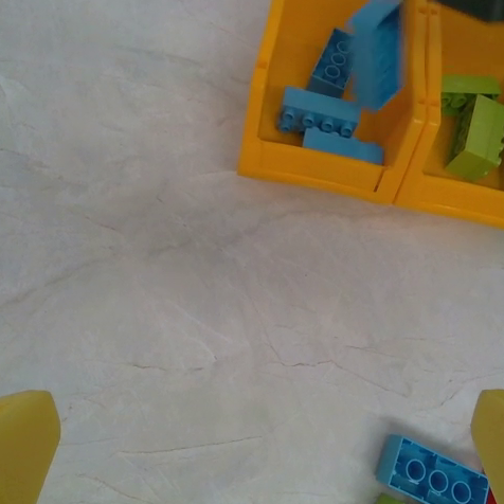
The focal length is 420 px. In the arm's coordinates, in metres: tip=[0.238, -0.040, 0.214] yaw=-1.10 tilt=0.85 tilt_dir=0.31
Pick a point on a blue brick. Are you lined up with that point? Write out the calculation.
Blue brick: pixel (378, 53)
Going straight down, the gripper lands at: (212, 418)
Offset right in the image ≈ 0.101 m
Offset up in the image ≈ 0.235 m
Image right, in the arm's axes = (cos(yaw), sin(yaw)) = (cos(-1.10), sin(-1.10)) = (0.454, -0.891)
Image up, in the arm's axes = (-sin(yaw), cos(yaw)) = (0.891, 0.454)
Move = offset right × image right + offset up × image up = 0.101 × (0.454, -0.891) + 0.235 × (0.891, 0.454) = (0.255, 0.017) m
New position = tip + move = (0.238, -0.040) + (0.255, 0.017) = (0.493, -0.023) m
Distance to move = √(0.255² + 0.017²) = 0.256 m
Lined up (within 0.02 m)? 0.256 ≥ 0.02, so no
